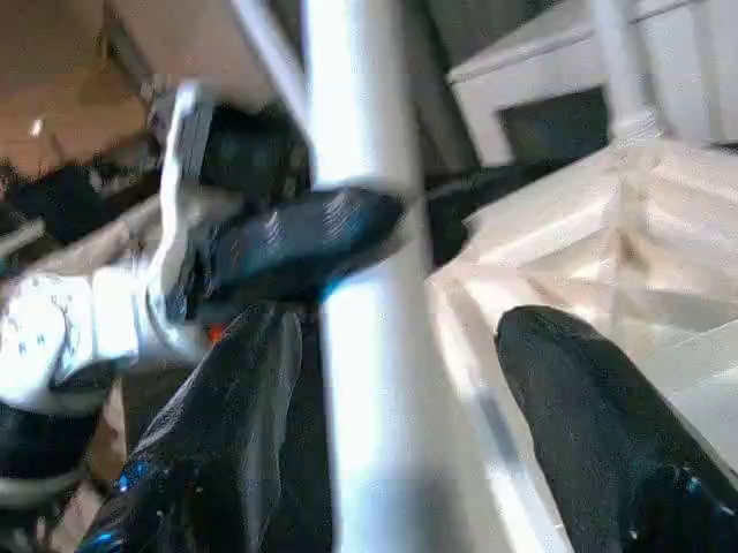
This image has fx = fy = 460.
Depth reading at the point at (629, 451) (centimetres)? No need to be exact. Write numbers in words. seven centimetres
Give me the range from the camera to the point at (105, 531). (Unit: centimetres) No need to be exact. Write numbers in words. five centimetres
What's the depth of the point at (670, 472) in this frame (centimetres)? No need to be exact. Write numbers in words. six centimetres
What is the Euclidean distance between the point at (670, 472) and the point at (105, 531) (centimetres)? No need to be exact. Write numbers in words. seven centimetres
